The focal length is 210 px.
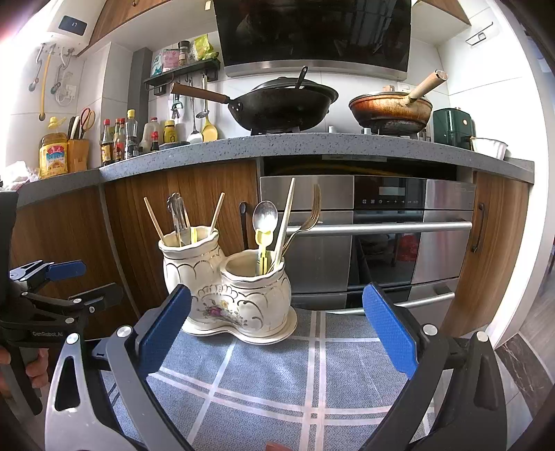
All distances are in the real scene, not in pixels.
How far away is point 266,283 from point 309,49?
39.09 inches

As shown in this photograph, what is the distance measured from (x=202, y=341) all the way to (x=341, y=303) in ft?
1.202

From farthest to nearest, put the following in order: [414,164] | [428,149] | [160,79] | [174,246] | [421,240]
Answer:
[160,79]
[414,164]
[421,240]
[428,149]
[174,246]

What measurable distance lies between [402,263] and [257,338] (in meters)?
0.416

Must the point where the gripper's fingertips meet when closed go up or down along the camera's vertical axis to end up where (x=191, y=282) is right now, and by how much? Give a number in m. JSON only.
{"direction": "down", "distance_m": 0.030}

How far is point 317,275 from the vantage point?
0.498 metres

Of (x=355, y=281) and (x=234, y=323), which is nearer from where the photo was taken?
(x=234, y=323)

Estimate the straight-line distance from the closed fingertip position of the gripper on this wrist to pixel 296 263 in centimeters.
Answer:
37.0

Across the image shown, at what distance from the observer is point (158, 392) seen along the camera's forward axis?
17.5 cm

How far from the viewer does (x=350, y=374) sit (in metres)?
0.205

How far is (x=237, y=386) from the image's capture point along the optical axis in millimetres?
201

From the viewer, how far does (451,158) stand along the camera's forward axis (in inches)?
13.96

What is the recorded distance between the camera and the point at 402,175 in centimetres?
42.7

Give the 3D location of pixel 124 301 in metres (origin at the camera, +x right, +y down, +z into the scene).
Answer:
(-0.505, 0.249, 0.555)

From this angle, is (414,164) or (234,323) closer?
(234,323)

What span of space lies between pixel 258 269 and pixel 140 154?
89.8 centimetres

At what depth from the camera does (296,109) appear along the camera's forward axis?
55.9 cm

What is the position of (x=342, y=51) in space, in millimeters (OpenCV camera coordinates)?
(308, -800, 687)

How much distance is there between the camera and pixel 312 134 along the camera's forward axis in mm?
377

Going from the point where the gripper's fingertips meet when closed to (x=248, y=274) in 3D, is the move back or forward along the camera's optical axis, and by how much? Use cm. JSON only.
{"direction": "forward", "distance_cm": 15.9}

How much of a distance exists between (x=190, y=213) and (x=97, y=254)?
0.336 m

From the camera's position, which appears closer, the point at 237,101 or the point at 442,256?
the point at 442,256

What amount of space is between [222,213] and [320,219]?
8.49 inches

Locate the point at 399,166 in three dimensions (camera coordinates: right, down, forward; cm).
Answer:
(33.7, -16.7, 49.1)

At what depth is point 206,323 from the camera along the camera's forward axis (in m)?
0.269

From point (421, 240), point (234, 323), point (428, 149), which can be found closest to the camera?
point (234, 323)

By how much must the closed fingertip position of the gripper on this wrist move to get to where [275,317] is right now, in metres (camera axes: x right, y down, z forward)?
(0.000, 0.075, 0.119)
